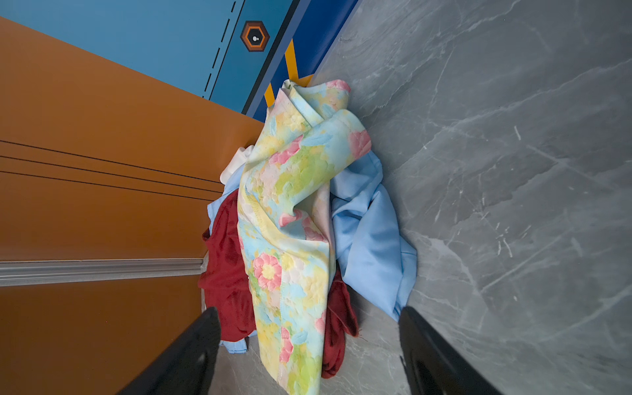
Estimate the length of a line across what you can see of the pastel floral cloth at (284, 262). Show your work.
Actual size ≈ 36.1 cm
Edges: (263, 364), (322, 84)
Size in pixels = √((322 - 263)² + (364 - 84)²) = 286 px
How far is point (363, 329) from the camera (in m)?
0.255
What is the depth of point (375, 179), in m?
0.233
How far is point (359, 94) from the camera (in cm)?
31.5
